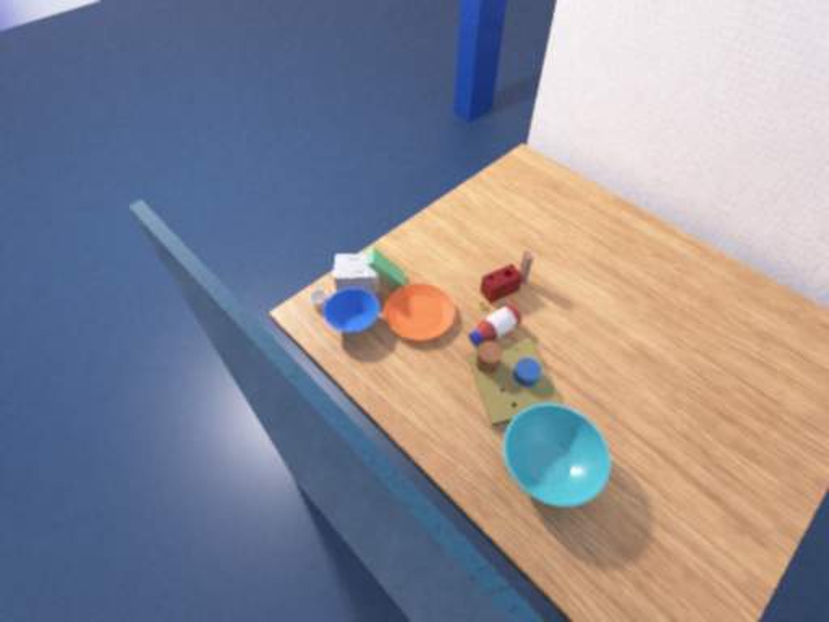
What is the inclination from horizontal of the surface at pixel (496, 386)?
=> 1°
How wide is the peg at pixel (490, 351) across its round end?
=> 0.047 m
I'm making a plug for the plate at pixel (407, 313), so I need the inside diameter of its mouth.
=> 0.145 m
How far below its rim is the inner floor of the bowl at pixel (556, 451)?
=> 0.056 m
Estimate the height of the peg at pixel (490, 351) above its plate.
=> 0.043 m
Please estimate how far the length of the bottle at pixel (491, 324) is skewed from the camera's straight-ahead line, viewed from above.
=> 55°
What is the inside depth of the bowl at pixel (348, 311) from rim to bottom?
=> 0.041 m
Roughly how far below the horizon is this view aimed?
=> 53°
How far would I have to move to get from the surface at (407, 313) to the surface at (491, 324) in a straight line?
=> 0.184 m
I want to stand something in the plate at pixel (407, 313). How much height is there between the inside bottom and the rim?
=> 0.013 m
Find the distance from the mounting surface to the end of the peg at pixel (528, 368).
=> 0.026 m
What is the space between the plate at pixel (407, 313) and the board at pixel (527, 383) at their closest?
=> 0.063 m
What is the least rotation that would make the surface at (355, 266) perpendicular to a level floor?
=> 90°
